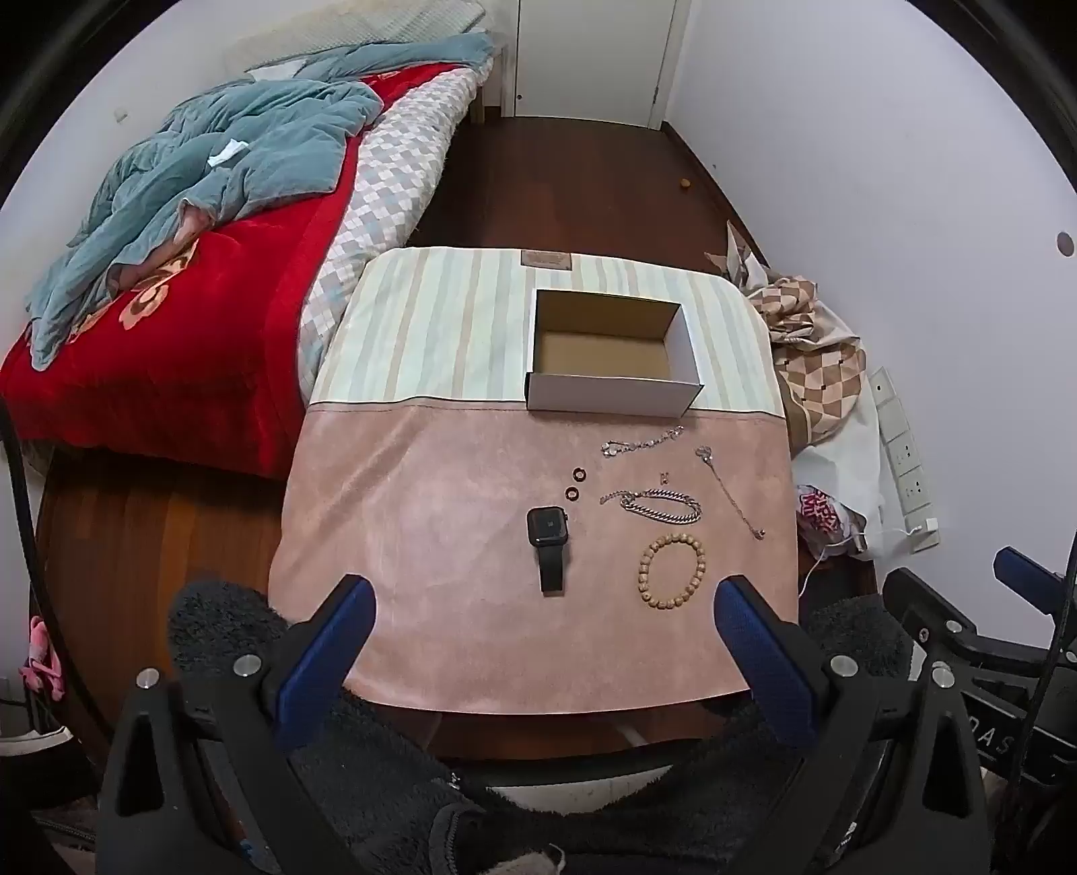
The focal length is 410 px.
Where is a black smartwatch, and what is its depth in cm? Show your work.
Location: (549, 539)
Opposite edges: (546, 507), (552, 595)
Apparent size = √((552 - 546)² + (595 - 507)²) = 88 px
True size ≈ 8.0 cm
Distance from the camera = focal length · true size / apparent size = 410 · 8.0 / 88 = 37.3 cm
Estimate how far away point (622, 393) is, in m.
0.416
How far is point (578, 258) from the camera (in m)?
0.563
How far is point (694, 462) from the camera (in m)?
0.439
